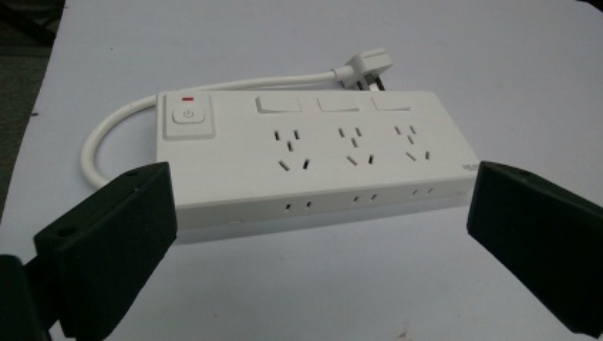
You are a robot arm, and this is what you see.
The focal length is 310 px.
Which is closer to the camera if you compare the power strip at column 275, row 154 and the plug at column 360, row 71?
the power strip
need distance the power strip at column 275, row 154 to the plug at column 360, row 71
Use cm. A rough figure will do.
approximately 11 cm
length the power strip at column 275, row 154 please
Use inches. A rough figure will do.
approximately 8 in
